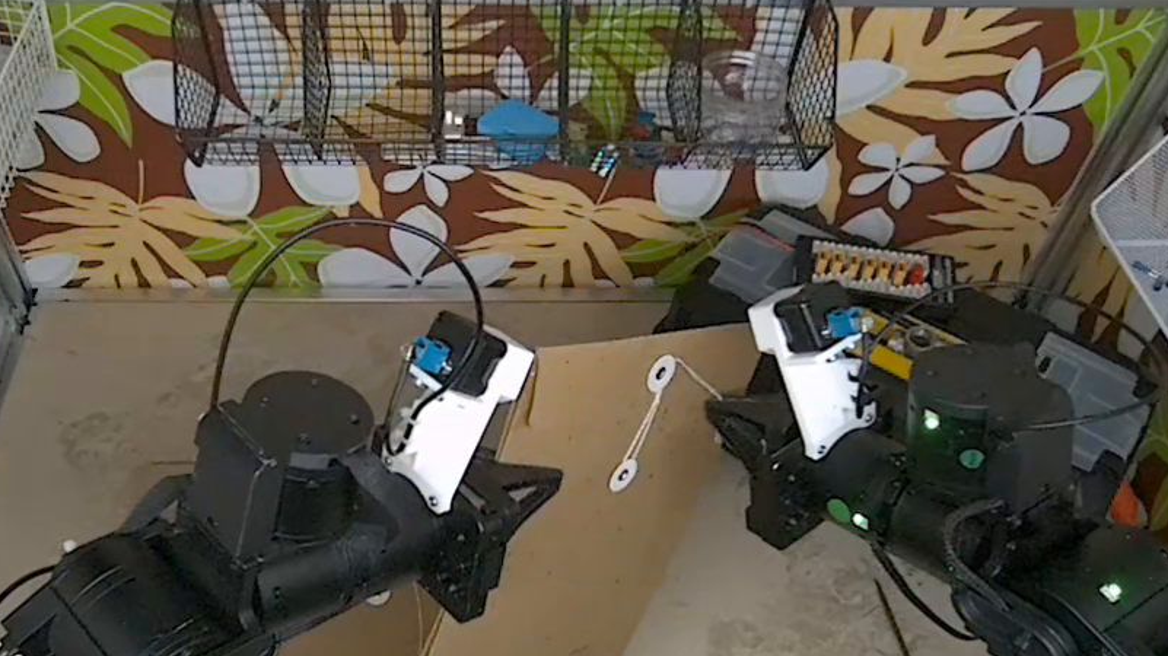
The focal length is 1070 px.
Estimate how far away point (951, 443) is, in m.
0.50
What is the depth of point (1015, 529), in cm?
50.0
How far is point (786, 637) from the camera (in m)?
0.96
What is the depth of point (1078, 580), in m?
0.48
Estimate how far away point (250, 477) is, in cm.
41.8
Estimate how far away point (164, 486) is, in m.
0.48
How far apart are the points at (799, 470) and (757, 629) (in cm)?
41.6
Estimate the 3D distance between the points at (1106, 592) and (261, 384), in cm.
38.6
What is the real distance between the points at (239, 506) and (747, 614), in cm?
67.2
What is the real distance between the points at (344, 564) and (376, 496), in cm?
7.6
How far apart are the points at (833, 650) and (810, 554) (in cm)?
9.8
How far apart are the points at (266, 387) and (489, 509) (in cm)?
13.0
